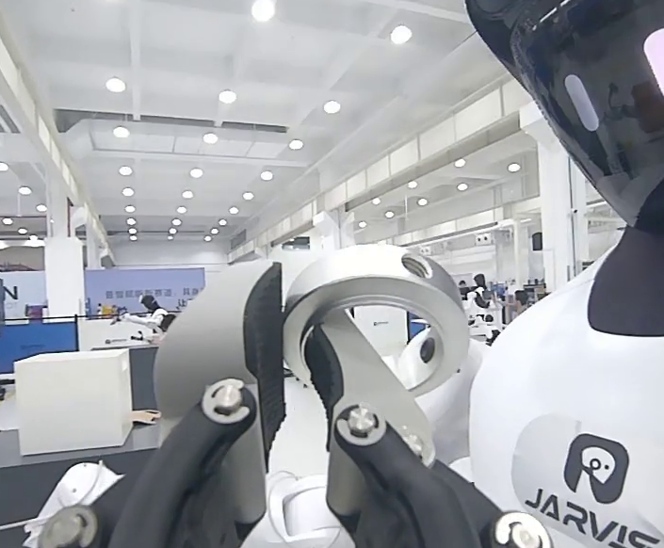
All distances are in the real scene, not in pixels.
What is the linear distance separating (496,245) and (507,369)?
23.986 ft

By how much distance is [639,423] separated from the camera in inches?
8.76

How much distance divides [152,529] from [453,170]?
7831mm

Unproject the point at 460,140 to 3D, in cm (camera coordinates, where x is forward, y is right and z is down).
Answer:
(699.0, 189.7, -197.5)

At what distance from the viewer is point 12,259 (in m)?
6.69

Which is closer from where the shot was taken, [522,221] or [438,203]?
[522,221]

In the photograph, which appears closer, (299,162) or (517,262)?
(517,262)

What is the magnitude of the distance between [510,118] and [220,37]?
3898 mm

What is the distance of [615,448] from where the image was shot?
0.734 feet

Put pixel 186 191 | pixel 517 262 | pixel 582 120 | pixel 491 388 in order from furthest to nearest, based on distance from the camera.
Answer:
pixel 186 191 → pixel 517 262 → pixel 491 388 → pixel 582 120

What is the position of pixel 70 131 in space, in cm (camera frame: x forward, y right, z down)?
(684.8, -411.4, -226.4)

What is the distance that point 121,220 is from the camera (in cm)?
723.3

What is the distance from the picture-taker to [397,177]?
7628 mm

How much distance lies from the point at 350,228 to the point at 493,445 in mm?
7339

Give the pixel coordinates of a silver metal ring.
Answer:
(357, 274)

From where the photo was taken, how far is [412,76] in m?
6.37

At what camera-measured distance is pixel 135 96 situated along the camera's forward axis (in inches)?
241.13

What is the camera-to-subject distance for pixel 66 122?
22.368 feet
